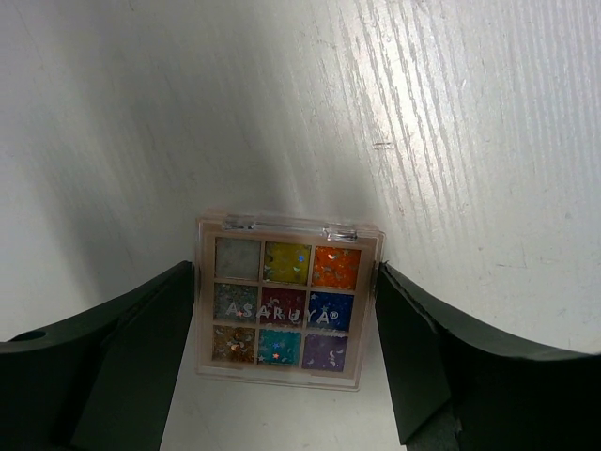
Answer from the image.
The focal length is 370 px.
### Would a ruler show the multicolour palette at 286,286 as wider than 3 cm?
yes

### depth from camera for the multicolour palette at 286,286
approx. 14.3 cm

